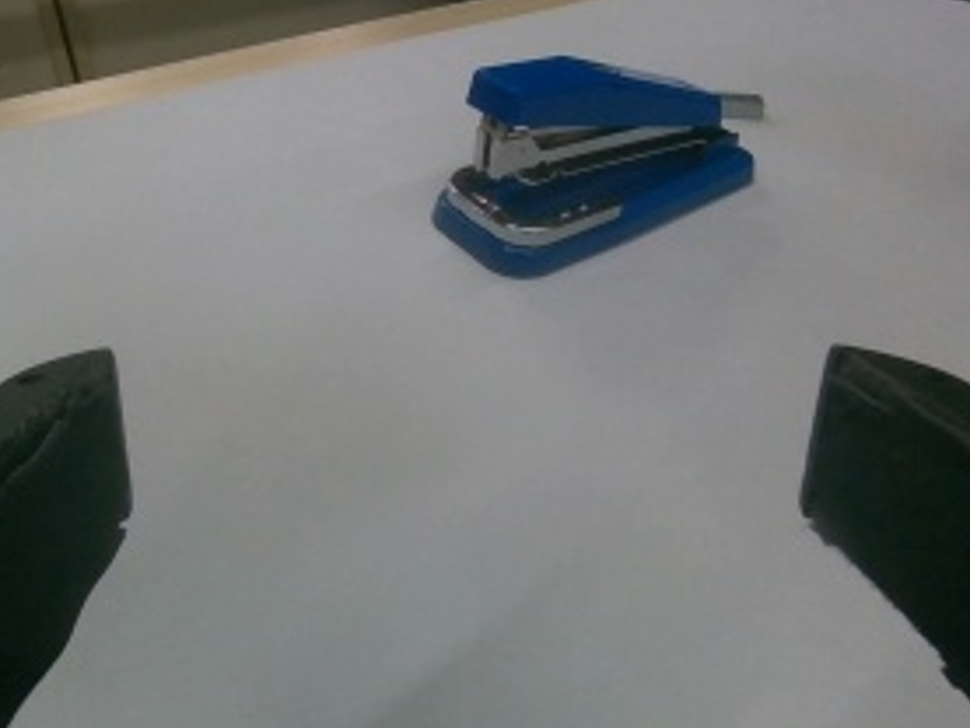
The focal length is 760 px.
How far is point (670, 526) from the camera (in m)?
0.184
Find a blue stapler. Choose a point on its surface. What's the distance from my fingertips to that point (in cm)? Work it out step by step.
Where the fingertips would meet: pixel (450, 383), depth ~ 11.4 cm
Blue stapler: pixel (604, 152), depth ~ 27.9 cm
Forward = object depth - fingertip depth = 27.9 - 11.4 = 16.5 cm
Right of the fingertips ~ 7.0 cm
Down from the fingertips ~ -7.4 cm
Straight-line distance = sqrt(forward**2 + right**2 + down**2) = sqrt(16.5**2 + 7.0**2 + (-7.4)**2) = 19.4 cm
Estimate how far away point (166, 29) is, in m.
1.453
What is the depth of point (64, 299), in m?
0.255
